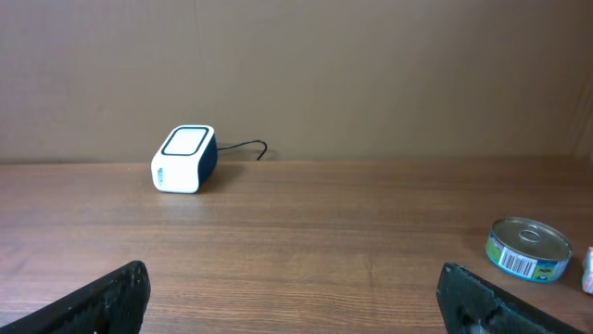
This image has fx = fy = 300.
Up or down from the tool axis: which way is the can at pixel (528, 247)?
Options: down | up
down
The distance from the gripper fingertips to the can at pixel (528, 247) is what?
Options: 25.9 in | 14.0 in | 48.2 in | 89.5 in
14.0 in
